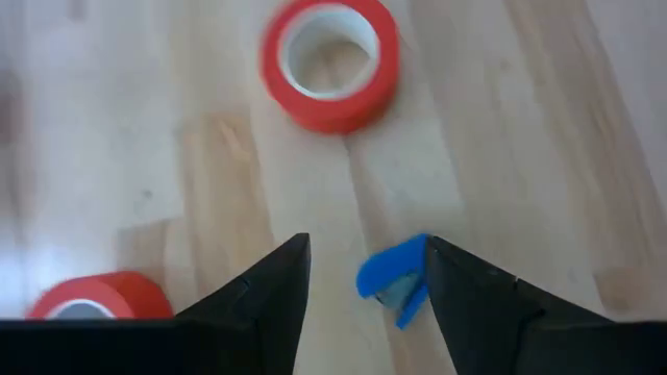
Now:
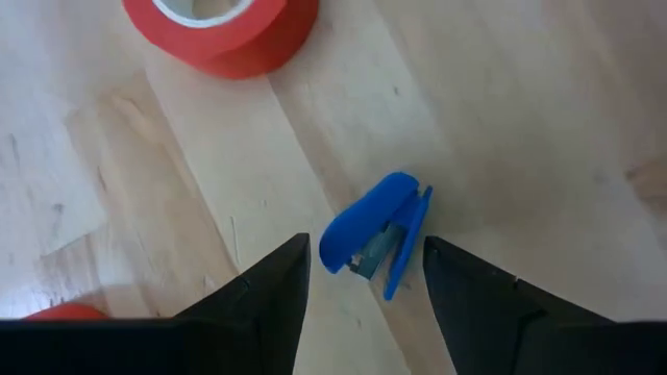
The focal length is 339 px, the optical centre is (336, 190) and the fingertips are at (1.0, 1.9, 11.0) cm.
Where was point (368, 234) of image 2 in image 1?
[394, 275]
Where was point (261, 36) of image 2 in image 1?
[353, 115]
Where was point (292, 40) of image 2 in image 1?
[366, 117]
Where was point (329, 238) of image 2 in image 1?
[365, 271]
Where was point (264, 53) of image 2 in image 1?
[349, 124]
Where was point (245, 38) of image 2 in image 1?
[345, 113]
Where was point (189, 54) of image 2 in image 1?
[300, 113]
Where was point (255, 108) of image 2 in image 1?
[329, 159]
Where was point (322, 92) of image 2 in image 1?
[381, 159]
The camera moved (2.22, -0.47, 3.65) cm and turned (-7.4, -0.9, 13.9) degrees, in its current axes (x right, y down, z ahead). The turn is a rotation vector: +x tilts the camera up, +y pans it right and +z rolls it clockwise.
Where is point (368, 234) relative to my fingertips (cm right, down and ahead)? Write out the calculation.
Match in image 1: (394, 275)
Lens distortion: small
Corrected for the turn = (394, 275) rotated by (7.4, 0.9, -13.9) degrees = (411, 214)
Shift in x = 411 - 368 = 43 px
Pixels from centre = 411 - 336 = 75 px
Depth = (focal length × move right - pixels from centre × move ahead) / shift = (339 × 2.22 - 75 × 3.65) / 43 = (752.58 - 273.75) / 43 = 478.83 / 43 = 11.1 cm
Right of the camera = (x - centre x) × depth / focal length = (368 - 336) × 11.1 / 339 = 1.0 cm
Down from the camera = (y - centre y) × depth / focal length = (234 - 190) × 11.1 / 339 = 1.4 cm
Offset = (right, down, depth) - fingertips = (1.0, 1.4, 11.1) - (1.0, 1.9, 11.0) = (0.0, -0.5, 0.1) cm
Between the fingers? yes
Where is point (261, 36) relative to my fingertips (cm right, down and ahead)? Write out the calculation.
Match in image 1: (353, 115)
Lens distortion: small
Corrected for the turn = (353, 115) rotated by (7.4, 0.9, -13.9) degrees = (334, 65)
Shift in x = 334 - 261 = 73 px
Pixels from centre = 334 - 336 = -2 px
Depth = (focal length × move right - pixels from centre × move ahead) / shift = (339 × 2.22 - (-2) × 3.65) / 73 = (752.58 - (-7.3)) / 73 = 759.88 / 73 = 10.4 cm
Right of the camera = (x - centre x) × depth / focal length = (261 - 336) × 10.4 / 339 = -2.3 cm
Down from the camera = (y - centre y) × depth / focal length = (36 - 190) × 10.4 / 339 = -4.7 cm
Offset = (right, down, depth) - fingertips = (-2.3, -4.7, 10.4) - (1.0, 1.9, 11.0) = (-3.3, -6.6, -0.6) cm
Between the fingers? no
